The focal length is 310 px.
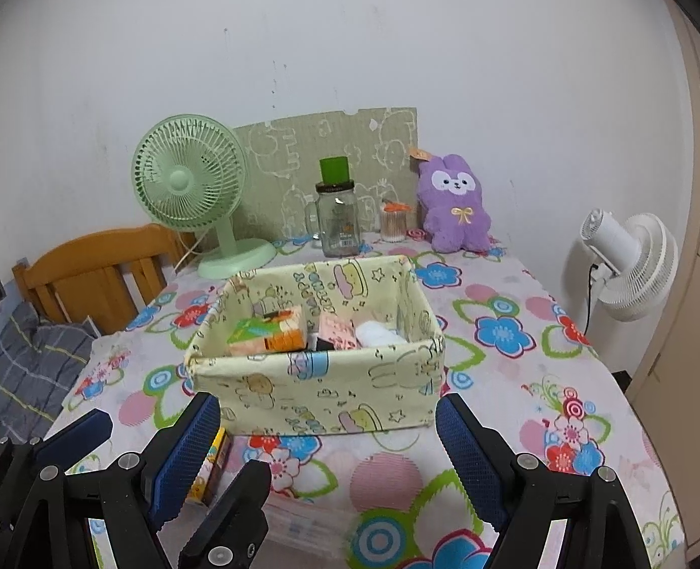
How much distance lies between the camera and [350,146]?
24.84 inches

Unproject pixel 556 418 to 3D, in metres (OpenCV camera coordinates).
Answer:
(0.201, 0.121, 0.229)

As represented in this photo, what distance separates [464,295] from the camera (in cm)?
43.6

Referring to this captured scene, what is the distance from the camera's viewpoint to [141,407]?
0.283 metres

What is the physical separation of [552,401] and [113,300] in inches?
42.95

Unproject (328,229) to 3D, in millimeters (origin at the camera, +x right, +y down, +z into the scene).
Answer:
(-38, -101, 566)

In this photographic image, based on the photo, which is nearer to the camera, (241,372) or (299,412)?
(241,372)

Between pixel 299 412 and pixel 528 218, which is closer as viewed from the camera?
pixel 299 412

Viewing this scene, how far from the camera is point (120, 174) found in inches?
24.57

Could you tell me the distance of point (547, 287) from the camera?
0.769 meters

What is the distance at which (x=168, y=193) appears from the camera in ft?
1.446

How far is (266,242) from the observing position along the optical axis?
2.183 ft

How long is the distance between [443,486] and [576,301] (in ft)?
2.893

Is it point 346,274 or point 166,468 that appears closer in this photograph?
point 166,468

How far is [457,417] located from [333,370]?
0.122 m

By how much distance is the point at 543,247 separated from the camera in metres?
0.718

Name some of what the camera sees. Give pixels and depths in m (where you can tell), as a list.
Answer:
- pale yellow fabric basket [320, 386]: 0.213 m
- purple plush rabbit [456, 204]: 0.557 m
- yellow cartoon tissue pack [210, 464]
- clear-wrapped pink pack [305, 522]
- green-orange tissue pack [269, 331]: 0.269 m

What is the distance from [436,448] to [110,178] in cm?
93.3
